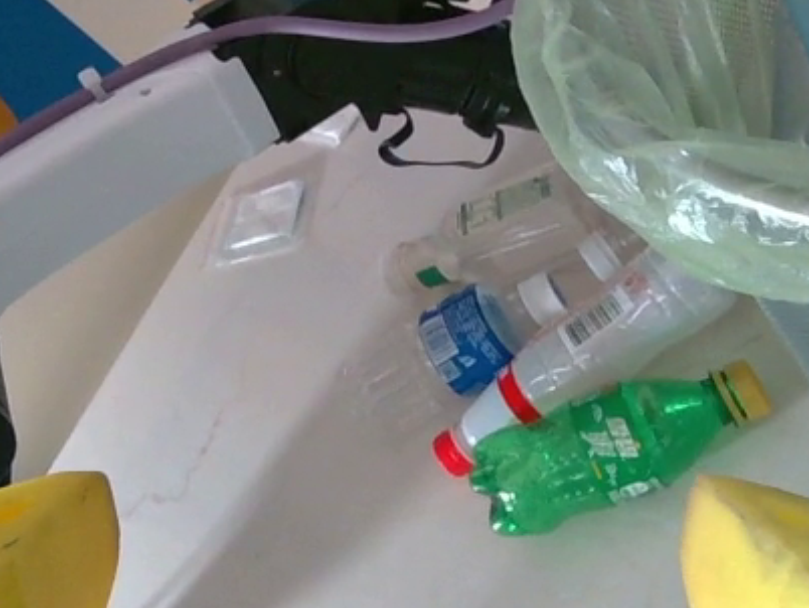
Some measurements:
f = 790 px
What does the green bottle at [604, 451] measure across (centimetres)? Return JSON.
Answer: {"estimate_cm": 5.5}
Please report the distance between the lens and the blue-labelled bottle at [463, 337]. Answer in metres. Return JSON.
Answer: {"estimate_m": 0.498}
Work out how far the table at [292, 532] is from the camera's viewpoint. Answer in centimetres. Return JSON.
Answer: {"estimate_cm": 56.3}
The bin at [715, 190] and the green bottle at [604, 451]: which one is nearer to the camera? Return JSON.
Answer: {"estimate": "bin"}
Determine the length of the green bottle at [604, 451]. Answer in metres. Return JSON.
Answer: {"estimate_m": 0.157}
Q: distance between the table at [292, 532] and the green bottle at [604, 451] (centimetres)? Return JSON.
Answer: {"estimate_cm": 25.8}
